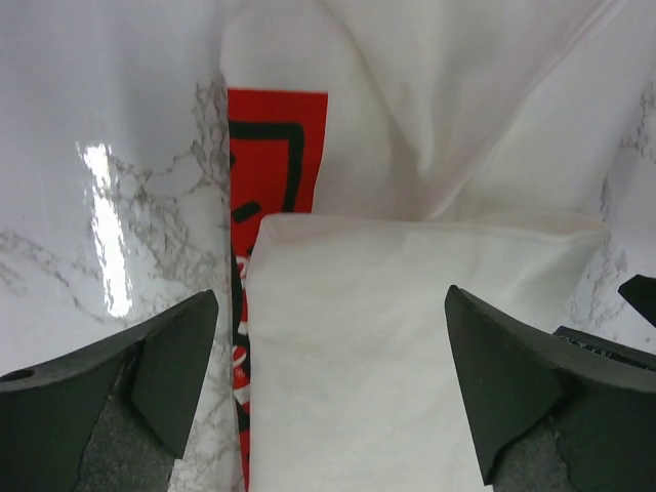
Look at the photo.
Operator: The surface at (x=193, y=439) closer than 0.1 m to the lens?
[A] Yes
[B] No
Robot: [B] No
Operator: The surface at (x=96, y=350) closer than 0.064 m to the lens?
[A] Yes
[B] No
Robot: [B] No
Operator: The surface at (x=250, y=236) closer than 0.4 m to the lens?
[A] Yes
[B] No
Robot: [A] Yes
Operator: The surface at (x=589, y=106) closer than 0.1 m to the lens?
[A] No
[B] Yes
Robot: [A] No
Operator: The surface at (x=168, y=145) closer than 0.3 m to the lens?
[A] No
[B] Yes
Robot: [B] Yes
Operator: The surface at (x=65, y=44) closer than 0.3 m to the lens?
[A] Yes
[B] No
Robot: [A] Yes
